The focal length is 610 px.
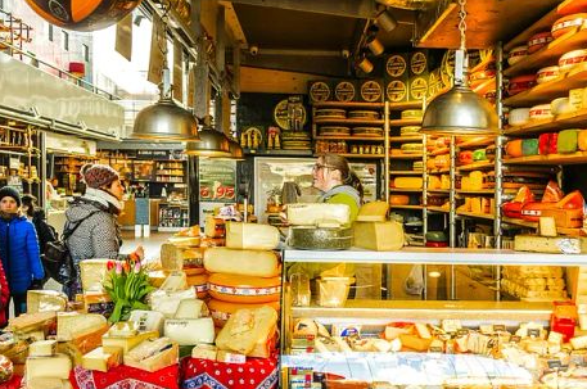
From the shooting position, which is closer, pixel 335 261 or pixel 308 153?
pixel 335 261

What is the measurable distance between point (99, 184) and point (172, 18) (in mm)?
1702

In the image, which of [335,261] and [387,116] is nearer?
[335,261]

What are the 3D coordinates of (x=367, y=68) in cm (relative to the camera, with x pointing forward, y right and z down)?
(966, 119, -199)

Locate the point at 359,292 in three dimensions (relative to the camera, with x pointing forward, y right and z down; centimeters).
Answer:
(337, 37, 55)

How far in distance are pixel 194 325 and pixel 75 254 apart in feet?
9.33

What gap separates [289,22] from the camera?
9.44 metres

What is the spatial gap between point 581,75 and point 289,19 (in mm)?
6384

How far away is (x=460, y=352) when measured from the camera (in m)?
2.72

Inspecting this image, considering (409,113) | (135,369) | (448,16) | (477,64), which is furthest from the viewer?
(409,113)

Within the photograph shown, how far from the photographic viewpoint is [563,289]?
3.15 metres

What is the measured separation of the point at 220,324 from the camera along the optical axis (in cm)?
275

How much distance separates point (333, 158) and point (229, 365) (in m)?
2.62

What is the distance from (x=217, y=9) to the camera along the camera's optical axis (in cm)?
871

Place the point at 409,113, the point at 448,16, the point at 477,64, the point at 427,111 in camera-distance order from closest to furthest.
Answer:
the point at 427,111
the point at 448,16
the point at 477,64
the point at 409,113

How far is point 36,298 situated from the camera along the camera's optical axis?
3.27m

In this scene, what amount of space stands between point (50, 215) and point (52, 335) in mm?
11709

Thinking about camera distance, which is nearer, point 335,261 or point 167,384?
point 167,384

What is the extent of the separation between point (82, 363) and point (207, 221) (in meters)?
2.53

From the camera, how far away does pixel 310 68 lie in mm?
11381

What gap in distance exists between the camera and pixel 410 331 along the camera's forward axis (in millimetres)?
2915

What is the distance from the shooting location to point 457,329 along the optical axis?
292 cm

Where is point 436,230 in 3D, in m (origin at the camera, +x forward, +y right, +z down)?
(9.12, 2.18, 0.55)
